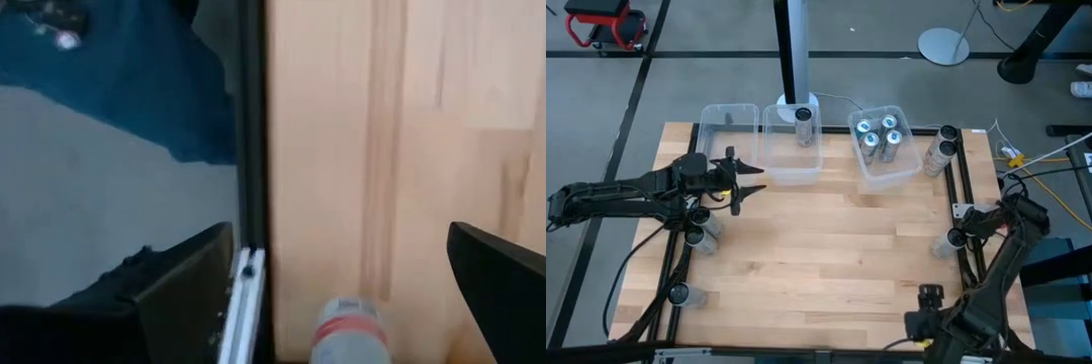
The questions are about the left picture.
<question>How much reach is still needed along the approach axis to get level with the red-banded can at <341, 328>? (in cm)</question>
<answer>7.9 cm.</answer>
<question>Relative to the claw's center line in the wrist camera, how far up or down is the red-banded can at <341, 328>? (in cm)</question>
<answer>Down by 11.8 cm.</answer>
